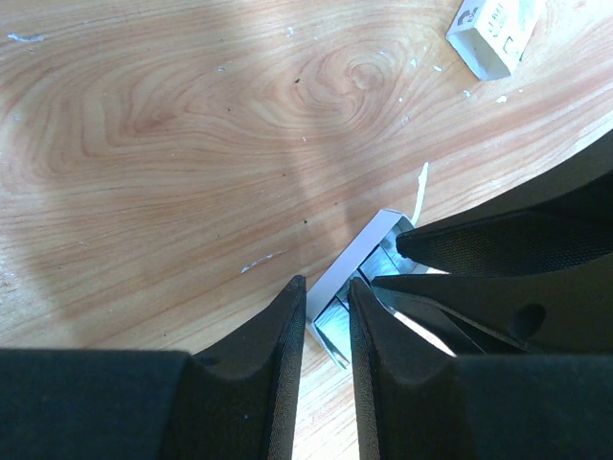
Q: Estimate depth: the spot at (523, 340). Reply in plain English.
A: Along the camera's viewing axis, the spot at (523, 340) is 3.1in out.
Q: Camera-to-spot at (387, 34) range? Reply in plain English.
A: From where the picture was taken, the spot at (387, 34) is about 6.2in away.
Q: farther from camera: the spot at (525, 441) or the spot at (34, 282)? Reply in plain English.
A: Of the spot at (525, 441) and the spot at (34, 282), the more remote from the camera is the spot at (34, 282).
